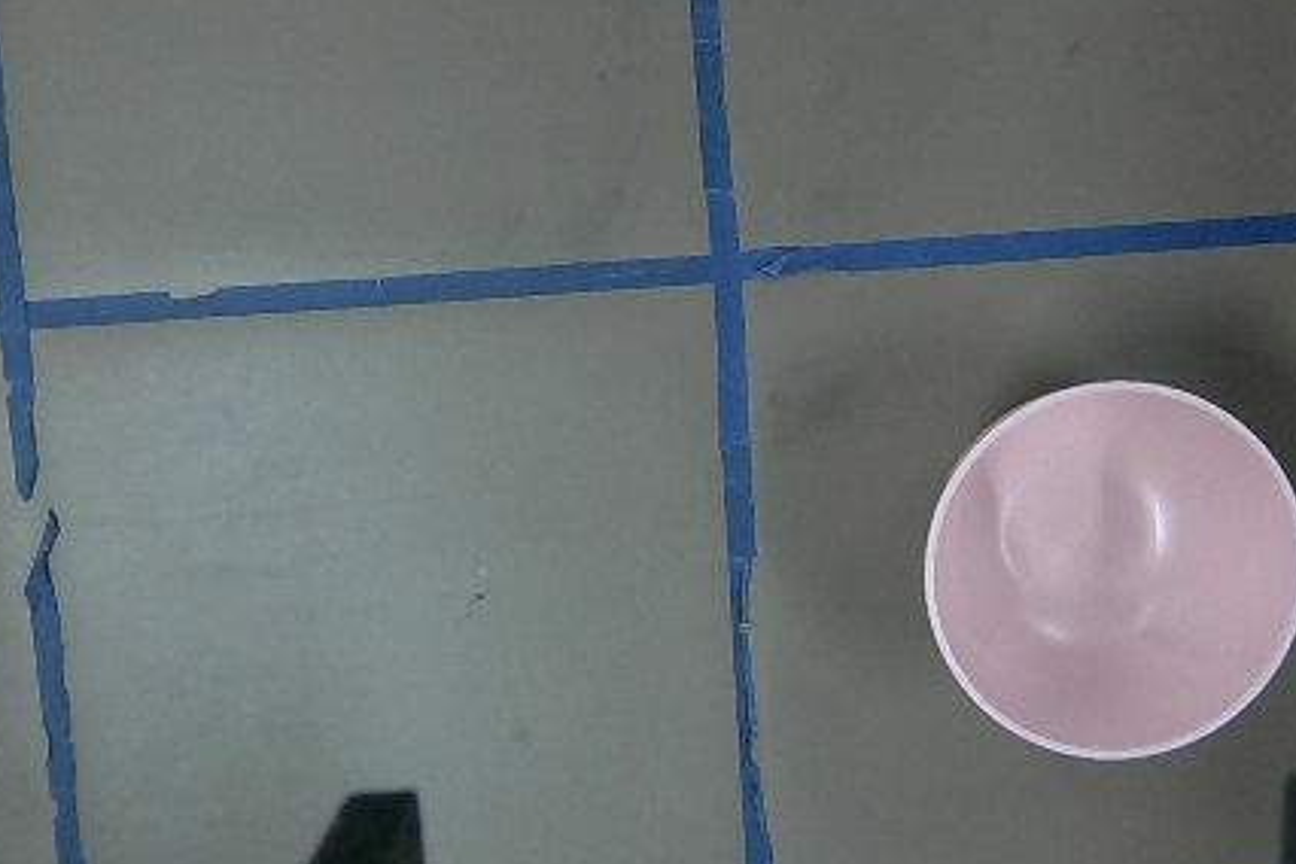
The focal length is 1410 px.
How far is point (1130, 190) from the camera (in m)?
0.47
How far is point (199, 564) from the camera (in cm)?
48.5
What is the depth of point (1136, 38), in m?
0.47
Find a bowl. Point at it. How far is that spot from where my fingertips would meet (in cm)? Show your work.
Where the fingertips would meet: at (844, 817), depth ≈ 16.0 cm
Bowl: at (1114, 570), depth ≈ 48.0 cm
Ahead = object depth - fingertip depth = 48.0 - 16.0 = 32.0 cm
Right of the fingertips ≈ 11.6 cm
Down from the fingertips ≈ 3.1 cm
Straight-line distance = √(ahead² + right² + down²) = √(32.0² + 11.6² + 3.1²) = 34.2 cm
